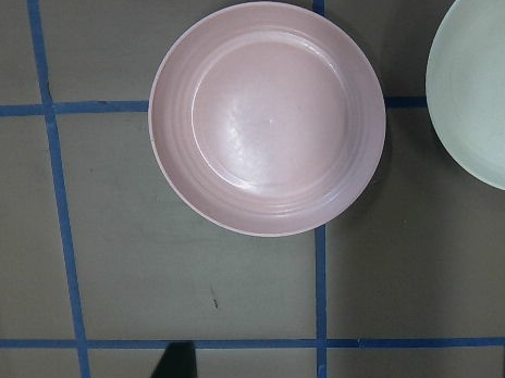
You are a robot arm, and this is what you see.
how much further forward from the gripper tips to the pink plate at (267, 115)
Report lengths in cm. Round it. Write numbers in words.
Thirty centimetres
wrist camera vertical offset from the gripper's centerline to the pink plate
Report lengths in cm. Round it. Write numbers in words.
Up: seven centimetres
Should you shift left or right to be lined up with the pink plate?
Left
